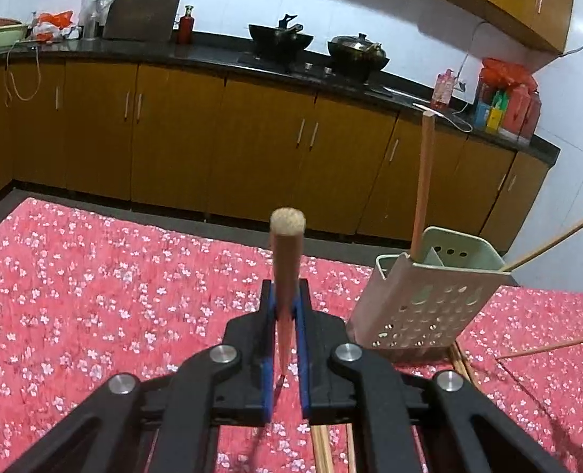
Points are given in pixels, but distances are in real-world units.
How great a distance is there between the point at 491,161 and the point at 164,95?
1.642 meters

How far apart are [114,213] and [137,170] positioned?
0.260m

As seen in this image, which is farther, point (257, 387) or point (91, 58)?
point (91, 58)

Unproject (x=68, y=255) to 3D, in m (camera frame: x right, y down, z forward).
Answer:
(-0.273, 0.030, 0.336)

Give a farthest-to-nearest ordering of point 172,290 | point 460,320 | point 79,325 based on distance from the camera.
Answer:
point 172,290 > point 460,320 > point 79,325

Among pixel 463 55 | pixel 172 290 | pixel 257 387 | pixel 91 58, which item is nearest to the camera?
pixel 257 387

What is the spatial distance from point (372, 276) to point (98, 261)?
313mm

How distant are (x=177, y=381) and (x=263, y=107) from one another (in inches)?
52.20

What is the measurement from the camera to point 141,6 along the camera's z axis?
1.333 meters

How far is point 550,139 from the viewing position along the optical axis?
1549mm

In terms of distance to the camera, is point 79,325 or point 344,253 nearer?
point 79,325

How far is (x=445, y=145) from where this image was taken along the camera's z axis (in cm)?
142.9

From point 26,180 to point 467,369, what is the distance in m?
1.933

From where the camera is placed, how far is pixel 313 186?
4.935ft

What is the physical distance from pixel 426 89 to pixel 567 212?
117.5 centimetres

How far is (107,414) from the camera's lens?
5.6 cm

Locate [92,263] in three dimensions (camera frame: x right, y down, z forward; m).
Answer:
(-0.238, 0.037, 0.341)

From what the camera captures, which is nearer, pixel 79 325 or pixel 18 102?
pixel 79 325

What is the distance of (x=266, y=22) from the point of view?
5.002ft

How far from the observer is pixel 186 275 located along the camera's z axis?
37.5 centimetres

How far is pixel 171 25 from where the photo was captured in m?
1.431

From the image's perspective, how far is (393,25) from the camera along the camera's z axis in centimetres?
157.3

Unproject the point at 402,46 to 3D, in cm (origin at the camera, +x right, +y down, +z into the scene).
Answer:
(67.4, -112.6, 164.8)
